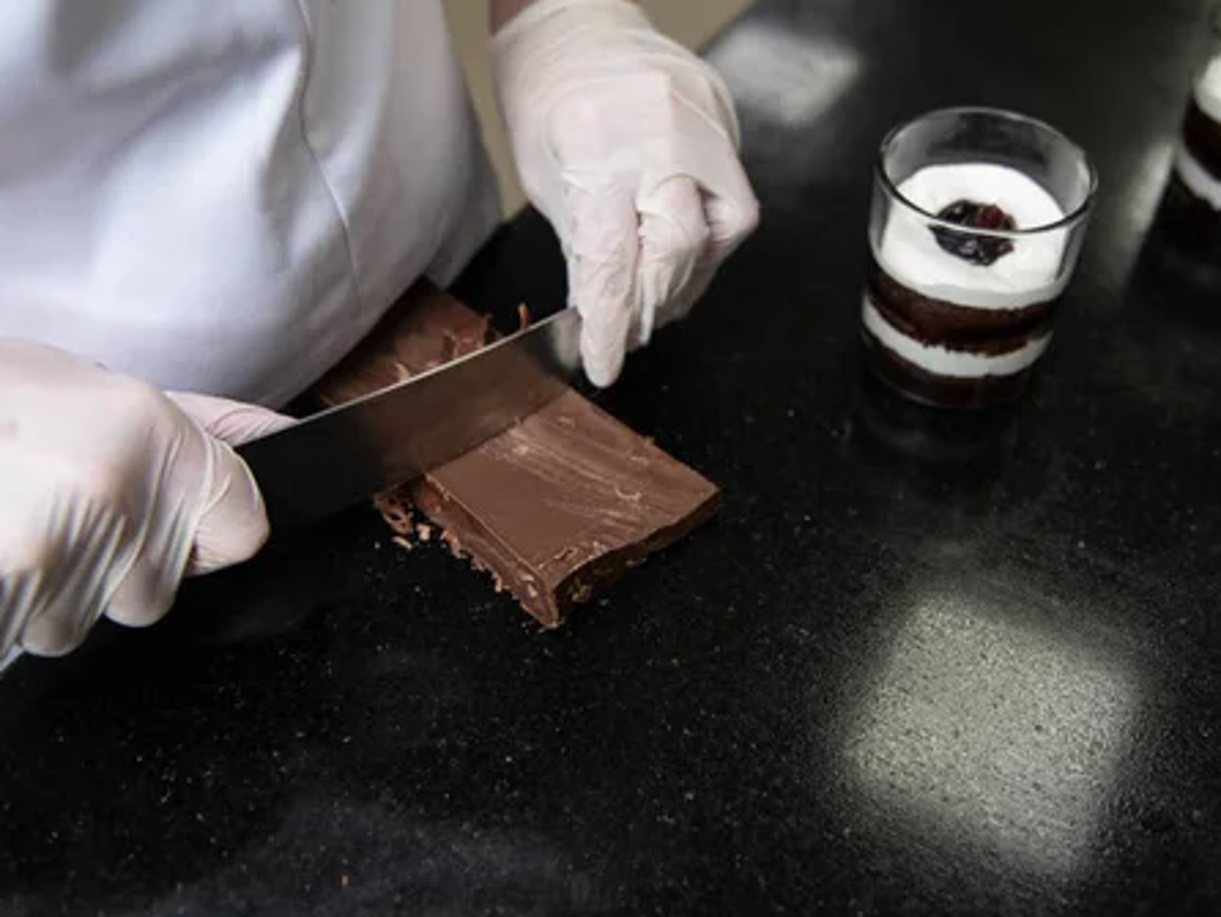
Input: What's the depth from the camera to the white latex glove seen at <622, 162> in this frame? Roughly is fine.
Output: Approximately 62 cm
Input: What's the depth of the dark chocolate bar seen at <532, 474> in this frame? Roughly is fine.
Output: Approximately 58 cm
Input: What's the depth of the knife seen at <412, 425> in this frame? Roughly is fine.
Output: Approximately 56 cm
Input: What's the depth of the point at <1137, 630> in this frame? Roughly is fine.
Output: Approximately 57 cm
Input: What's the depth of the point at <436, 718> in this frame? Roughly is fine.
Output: Approximately 53 cm
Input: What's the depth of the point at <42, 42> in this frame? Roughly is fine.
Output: Approximately 48 cm
